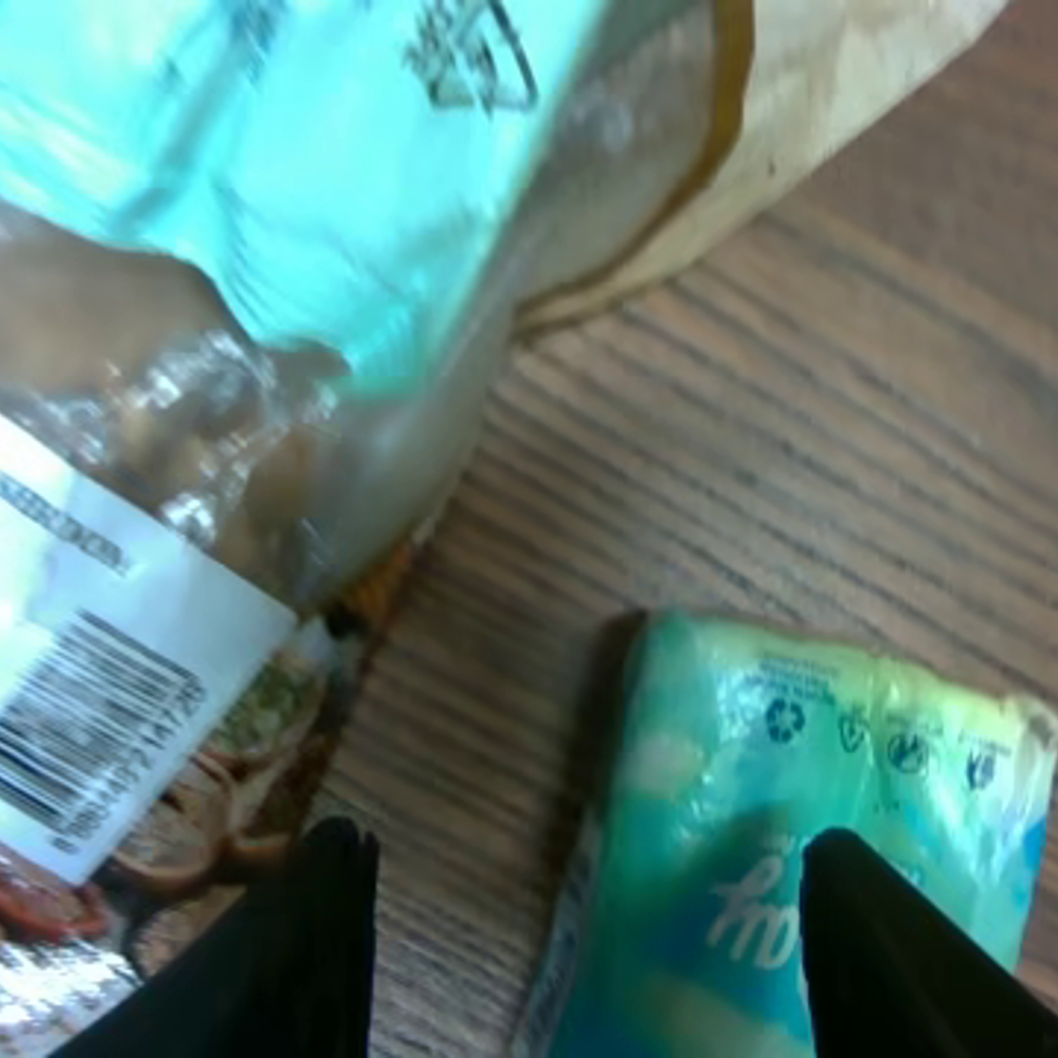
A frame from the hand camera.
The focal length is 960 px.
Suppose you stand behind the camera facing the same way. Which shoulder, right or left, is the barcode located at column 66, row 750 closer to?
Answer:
left
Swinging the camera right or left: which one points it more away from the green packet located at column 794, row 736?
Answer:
left
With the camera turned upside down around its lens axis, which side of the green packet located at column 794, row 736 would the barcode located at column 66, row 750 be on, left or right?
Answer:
right
